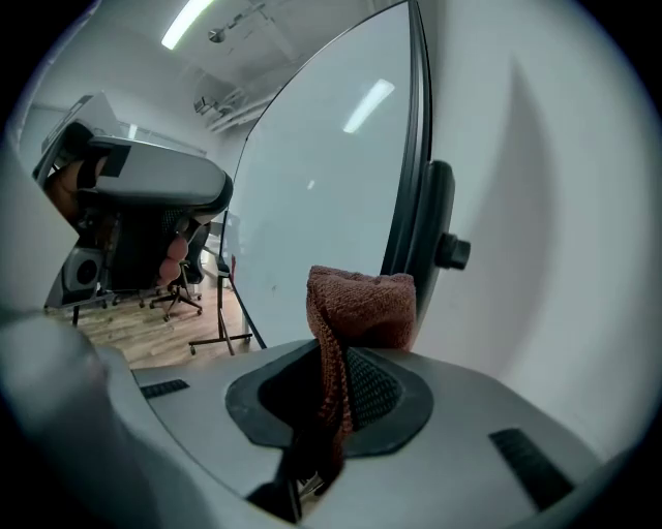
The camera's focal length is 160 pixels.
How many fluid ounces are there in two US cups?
16 fluid ounces

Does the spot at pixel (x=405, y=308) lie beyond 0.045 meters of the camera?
yes

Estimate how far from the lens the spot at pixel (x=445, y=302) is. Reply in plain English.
Maybe 0.423 meters.

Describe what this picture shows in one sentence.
A fisheye view from a gripper shows it holding a brown cloth near a whiteboard with a black frame, with a hand holding another grey device on the left and office chairs on a wooden floor behind.

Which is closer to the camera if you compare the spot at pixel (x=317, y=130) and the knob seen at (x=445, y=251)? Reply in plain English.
The knob seen at (x=445, y=251) is closer.

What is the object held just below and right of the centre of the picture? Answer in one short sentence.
It is a folded brown cloth.

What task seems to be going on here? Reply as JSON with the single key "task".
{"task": "wiping a whiteboard with a cloth held in a gripper"}

